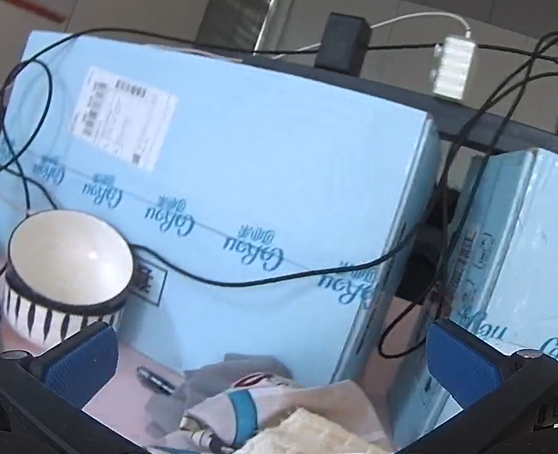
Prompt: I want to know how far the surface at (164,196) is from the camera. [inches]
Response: It's roughly 16.3 in from the lens.

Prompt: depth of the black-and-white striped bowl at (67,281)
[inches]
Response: About 14.8 in.

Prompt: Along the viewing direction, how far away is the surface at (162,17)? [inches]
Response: That's 105.0 in.

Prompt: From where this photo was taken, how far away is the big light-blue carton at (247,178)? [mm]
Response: Close to 383 mm.

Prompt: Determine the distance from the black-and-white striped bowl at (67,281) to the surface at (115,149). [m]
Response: About 0.136 m, straight-line.

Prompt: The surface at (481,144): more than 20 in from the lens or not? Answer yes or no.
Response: no

